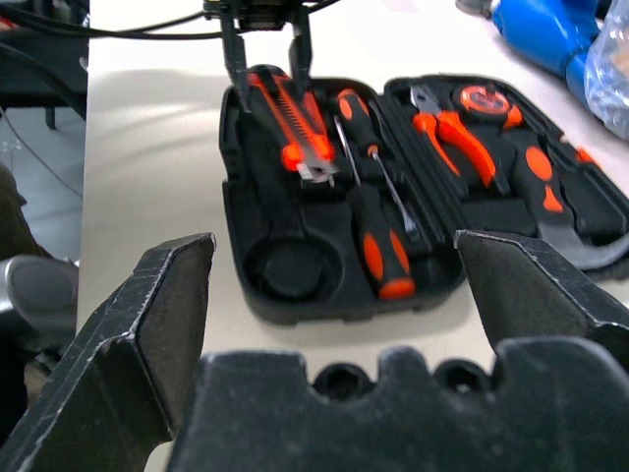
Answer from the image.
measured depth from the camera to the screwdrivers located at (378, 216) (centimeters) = 23.9
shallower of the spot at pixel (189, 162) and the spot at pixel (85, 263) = spot at pixel (85, 263)
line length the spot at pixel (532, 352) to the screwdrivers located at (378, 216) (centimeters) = 19.1
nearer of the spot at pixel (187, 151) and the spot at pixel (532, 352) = spot at pixel (532, 352)
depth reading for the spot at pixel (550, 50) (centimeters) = 41.5
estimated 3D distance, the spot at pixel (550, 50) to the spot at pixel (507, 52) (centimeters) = 7.7
